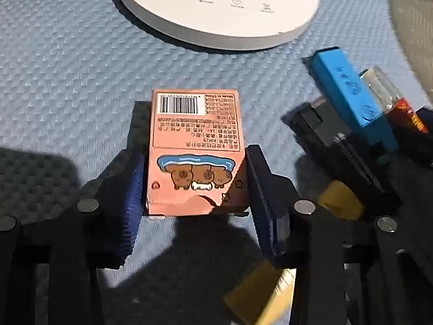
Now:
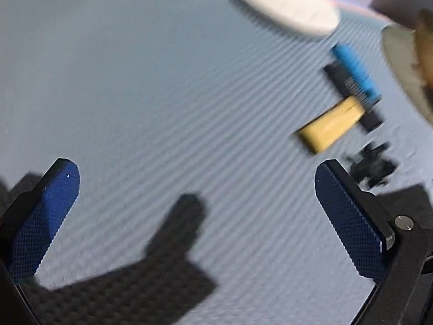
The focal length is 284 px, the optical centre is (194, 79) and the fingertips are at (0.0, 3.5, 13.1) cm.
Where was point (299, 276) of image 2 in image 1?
out of view
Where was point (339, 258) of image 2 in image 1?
out of view
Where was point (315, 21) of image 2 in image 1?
[276, 9]
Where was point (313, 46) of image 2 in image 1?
[274, 61]
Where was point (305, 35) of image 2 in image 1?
[259, 46]
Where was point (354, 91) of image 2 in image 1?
[351, 155]
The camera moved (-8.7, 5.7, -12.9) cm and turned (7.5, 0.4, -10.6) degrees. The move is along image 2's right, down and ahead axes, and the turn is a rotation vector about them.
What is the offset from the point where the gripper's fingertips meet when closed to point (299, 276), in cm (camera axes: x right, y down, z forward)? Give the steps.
In image 1: out of view, so can't triangulate
Estimated depth ≈ 13.7 cm
Right of the camera ≈ 6.5 cm
Down from the camera ≈ 12.3 cm
Offset = (right, down, depth) − fingertips = (6.5, 12.3, 13.7) − (0.0, 3.5, 13.1) = (6.5, 8.8, 0.6) cm
Would closing now pinch that exact spot? no
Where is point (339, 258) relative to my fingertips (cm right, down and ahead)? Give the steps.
In image 1: out of view, so can't triangulate
Estimated depth ≈ 14.8 cm
Right of the camera ≈ 9.9 cm
Down from the camera ≈ 12.3 cm
Offset = (right, down, depth) − fingertips = (9.9, 12.3, 14.8) − (0.0, 3.5, 13.1) = (9.9, 8.8, 1.7) cm
Would closing now pinch that exact spot? no
